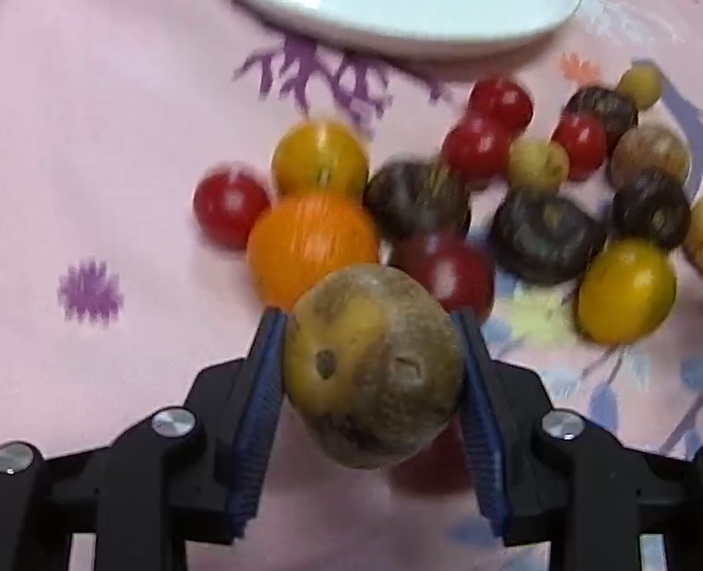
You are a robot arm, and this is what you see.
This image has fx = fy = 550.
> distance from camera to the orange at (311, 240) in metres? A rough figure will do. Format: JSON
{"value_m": 0.17}
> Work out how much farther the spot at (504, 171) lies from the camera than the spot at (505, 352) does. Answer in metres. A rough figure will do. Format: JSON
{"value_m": 0.03}
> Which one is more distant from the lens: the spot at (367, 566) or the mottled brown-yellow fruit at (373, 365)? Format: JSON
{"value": "spot at (367, 566)"}
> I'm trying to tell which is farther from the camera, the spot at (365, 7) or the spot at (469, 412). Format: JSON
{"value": "spot at (365, 7)"}
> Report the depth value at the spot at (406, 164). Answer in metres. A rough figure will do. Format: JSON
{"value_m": 0.21}
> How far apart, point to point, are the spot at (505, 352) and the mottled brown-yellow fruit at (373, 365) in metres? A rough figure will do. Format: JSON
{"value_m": 0.11}
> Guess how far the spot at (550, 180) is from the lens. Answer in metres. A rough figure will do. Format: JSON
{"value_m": 0.22}
